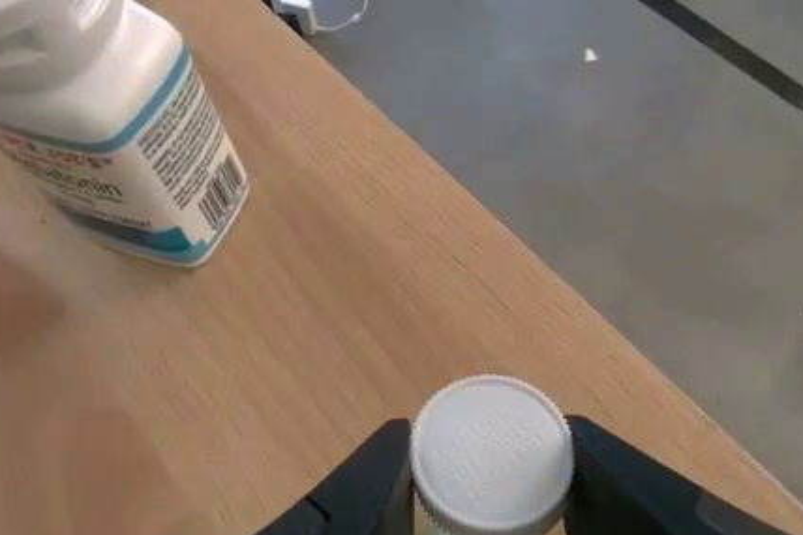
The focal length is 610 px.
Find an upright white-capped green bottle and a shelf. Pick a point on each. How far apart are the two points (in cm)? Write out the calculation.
Upright white-capped green bottle: pixel (492, 466), depth ≈ 9.3 cm
Shelf: pixel (199, 378), depth ≈ 16.6 cm
Gap across the image ≈ 7.4 cm
Depth gap = 16.6 - 9.3 = 7.3 cm
Straight-line distance = sqrt(gap across the image^2 + depth gap^2) = sqrt(7.4^2 + 7.3^2) = 10.4 cm
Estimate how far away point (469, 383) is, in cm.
10.0
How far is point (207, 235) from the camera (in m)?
0.171
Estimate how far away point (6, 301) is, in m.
0.175
